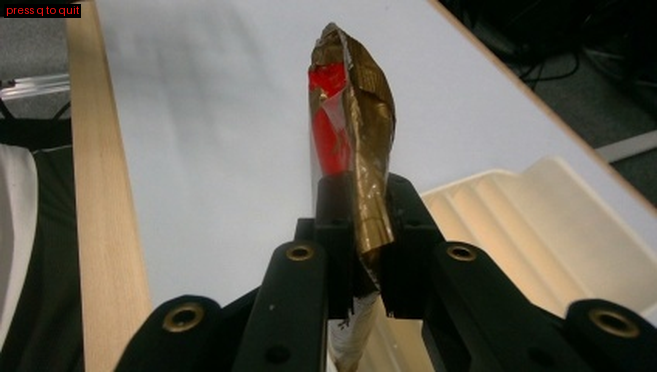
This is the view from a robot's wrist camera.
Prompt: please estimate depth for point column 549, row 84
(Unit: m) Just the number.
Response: 1.503

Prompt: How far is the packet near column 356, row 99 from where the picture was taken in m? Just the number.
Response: 0.091

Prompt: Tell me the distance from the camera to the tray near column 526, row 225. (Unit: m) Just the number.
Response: 0.270

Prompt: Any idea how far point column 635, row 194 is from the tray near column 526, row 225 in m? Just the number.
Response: 0.221

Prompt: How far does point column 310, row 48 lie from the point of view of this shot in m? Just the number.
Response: 0.466

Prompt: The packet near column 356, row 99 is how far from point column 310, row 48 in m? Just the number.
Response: 0.412

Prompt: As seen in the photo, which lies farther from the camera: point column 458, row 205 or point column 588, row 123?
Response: point column 588, row 123

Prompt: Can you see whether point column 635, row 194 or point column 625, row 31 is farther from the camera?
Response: point column 625, row 31

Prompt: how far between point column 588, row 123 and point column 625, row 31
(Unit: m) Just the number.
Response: 0.606

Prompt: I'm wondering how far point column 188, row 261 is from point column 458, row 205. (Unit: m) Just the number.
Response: 0.236

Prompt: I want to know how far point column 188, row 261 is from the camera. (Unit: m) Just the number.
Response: 0.292

